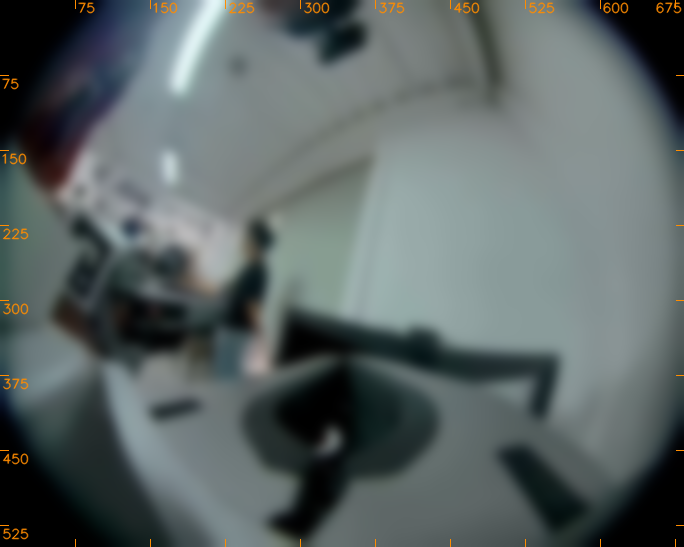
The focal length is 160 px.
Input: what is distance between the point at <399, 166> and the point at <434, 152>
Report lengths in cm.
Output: Approx. 27.4 centimetres.
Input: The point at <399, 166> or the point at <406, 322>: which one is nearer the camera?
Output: The point at <406, 322>.
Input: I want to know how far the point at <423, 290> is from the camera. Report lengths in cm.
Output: Approx. 63.8 centimetres.
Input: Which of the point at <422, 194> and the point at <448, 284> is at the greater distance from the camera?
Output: The point at <422, 194>.
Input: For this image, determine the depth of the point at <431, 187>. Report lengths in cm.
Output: Approx. 80.4 centimetres.
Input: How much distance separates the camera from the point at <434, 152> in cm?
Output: Approx. 88.2 centimetres.
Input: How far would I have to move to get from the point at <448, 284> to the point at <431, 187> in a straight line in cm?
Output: Approx. 59.5 centimetres.
